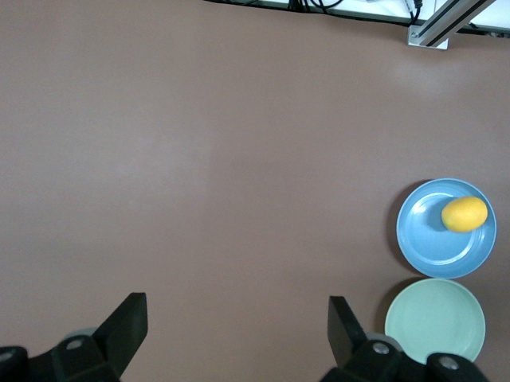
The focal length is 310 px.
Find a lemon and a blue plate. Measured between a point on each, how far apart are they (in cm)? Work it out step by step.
Lemon: at (464, 214), depth ≈ 52.4 cm
Blue plate: at (443, 254), depth ≈ 60.6 cm
Gap in the image plane ≈ 8.5 cm
Depth gap = 60.6 - 52.4 = 8.2 cm
Distance = √(gap in the image plane² + depth gap²) = √(8.5² + 8.2²) = 11.8 cm
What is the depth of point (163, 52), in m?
0.615
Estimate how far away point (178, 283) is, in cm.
61.3
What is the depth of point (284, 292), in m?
0.615
